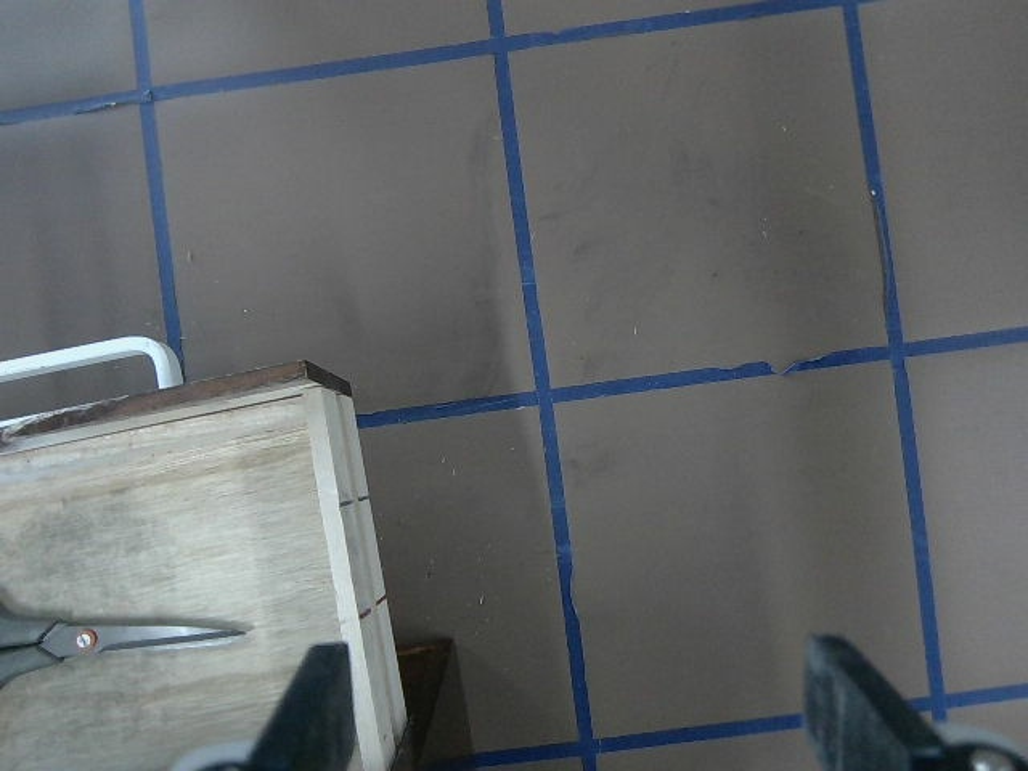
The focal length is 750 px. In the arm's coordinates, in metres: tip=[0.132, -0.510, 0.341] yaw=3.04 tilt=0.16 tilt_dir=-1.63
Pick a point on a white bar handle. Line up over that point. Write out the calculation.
White bar handle: at (116, 349)
Going straight down, the gripper lands at: (545, 504)
Error right in the image ≈ -0.279 m
Error up in the image ≈ 0.109 m
Image right, in the arm's axes = (cos(yaw), sin(yaw)) = (cos(3.04), sin(3.04)) = (-0.995, 0.101)
Image up, in the arm's axes = (-sin(yaw), cos(yaw)) = (-0.101, -0.995)
Move = error right × image right + error up × image up = -0.279 × (-0.995, 0.101) + 0.109 × (-0.101, -0.995) = (0.267, -0.137) m
Target = tip + move = (0.132, -0.510) + (0.267, -0.137) = (0.399, -0.647) m
Distance to move = √(0.267² + (-0.137)²) = 0.300 m
Lined up already (within 0.02 m)? 0.300 ≥ 0.02, so no
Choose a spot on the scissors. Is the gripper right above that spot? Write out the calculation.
Scissors: at (34, 643)
Going straight down, the gripper lands at: (545, 504)
Error right in the image ≈ -0.265 m
Error up in the image ≈ -0.054 m
Image right, in the arm's axes = (cos(yaw), sin(yaw)) = (cos(3.04), sin(3.04)) = (-0.995, 0.101)
Image up, in the arm's axes = (-sin(yaw), cos(yaw)) = (-0.101, -0.995)
Move = error right × image right + error up × image up = -0.265 × (-0.995, 0.101) + (-0.054) × (-0.101, -0.995) = (0.269, 0.027) m
Target = tip + move = (0.132, -0.510) + (0.269, 0.027) = (0.401, -0.483) m
Distance to move = √(0.269² + 0.027²) = 0.270 m
Lined up (within 0.02 m)? 0.270 ≥ 0.02, so no
